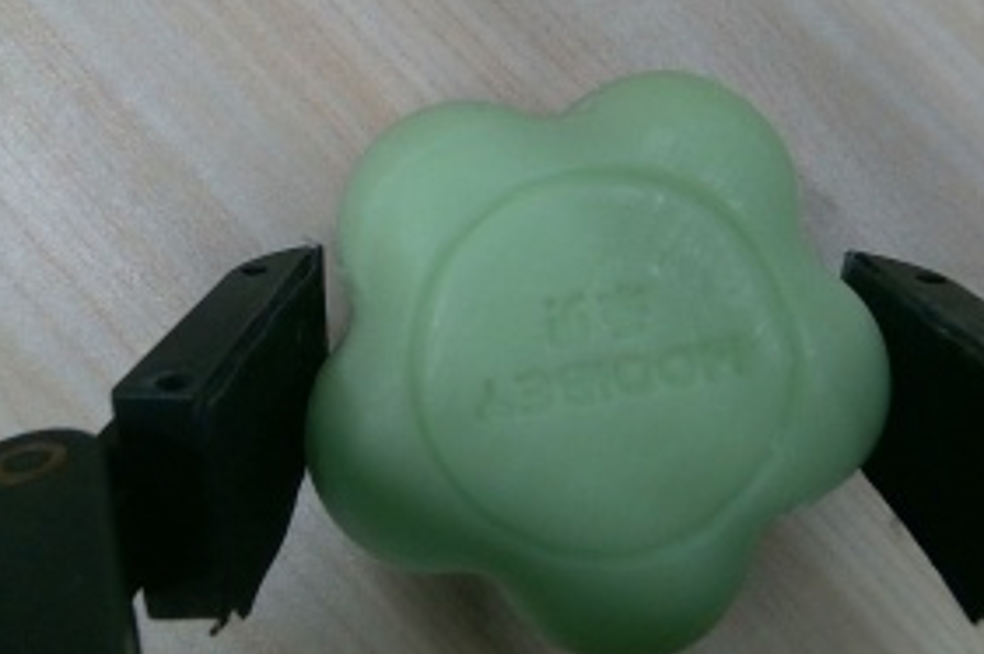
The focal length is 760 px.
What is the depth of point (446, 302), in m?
0.066
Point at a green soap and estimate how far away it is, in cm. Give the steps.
Pixel: (600, 389)
Opposite edges: (356, 319), (882, 402)
Apparent size = sqrt((882 - 356)**2 + (402 - 319)**2) = 533 px
True size ~ 5.0 cm
Depth = focal length * true size / apparent size = 760 * 5.0 / 533 = 7.1 cm
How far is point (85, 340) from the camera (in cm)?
11.0
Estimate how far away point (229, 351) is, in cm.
6.8
